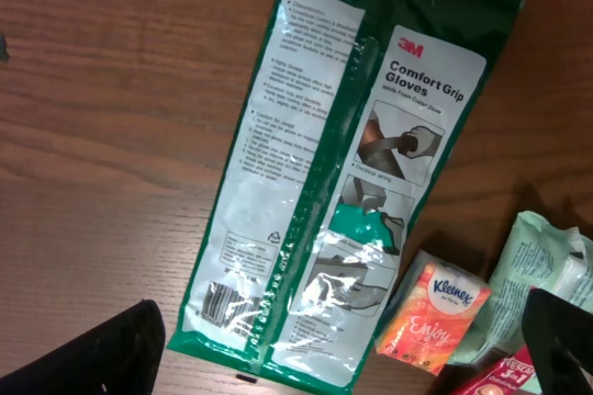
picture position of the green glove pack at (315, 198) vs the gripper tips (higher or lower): Higher.
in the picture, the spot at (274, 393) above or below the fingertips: Below.
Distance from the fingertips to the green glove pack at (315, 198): 14.1 cm.
